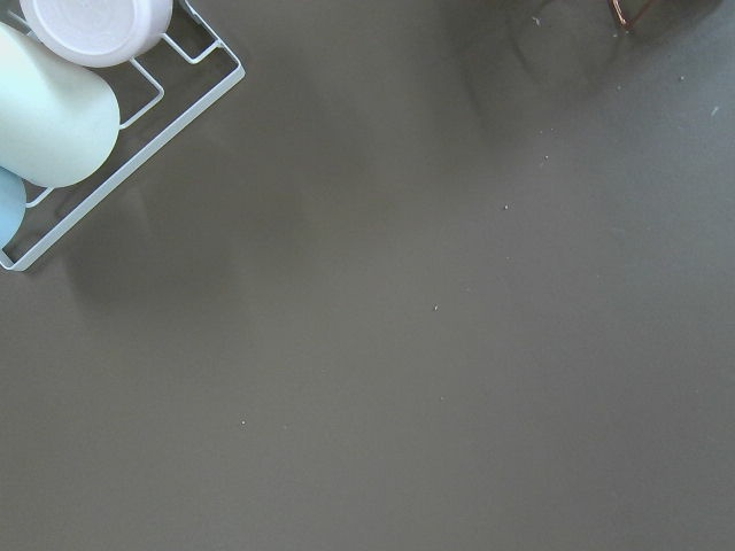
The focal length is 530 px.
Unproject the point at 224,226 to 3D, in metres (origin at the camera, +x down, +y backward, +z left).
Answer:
(-0.039, -0.398, 0.107)

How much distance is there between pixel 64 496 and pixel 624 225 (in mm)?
454

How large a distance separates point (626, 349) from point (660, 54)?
0.737 feet

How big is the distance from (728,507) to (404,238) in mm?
302

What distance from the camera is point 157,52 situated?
15.97 inches

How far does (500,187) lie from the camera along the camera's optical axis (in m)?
0.40

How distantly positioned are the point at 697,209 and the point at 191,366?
0.39 metres

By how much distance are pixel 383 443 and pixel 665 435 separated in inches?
8.01

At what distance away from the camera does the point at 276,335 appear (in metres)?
0.39

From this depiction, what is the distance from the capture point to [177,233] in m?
0.40

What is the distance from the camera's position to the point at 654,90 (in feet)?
1.32

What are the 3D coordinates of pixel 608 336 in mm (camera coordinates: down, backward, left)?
(42, -389, -175)

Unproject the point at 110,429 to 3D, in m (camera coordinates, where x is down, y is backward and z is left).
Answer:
(0.110, -0.388, 0.187)

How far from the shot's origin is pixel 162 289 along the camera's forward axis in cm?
39.5

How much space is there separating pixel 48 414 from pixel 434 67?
38.5cm

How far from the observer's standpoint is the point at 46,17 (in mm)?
257

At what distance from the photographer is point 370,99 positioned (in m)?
0.40

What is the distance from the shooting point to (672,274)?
0.39m
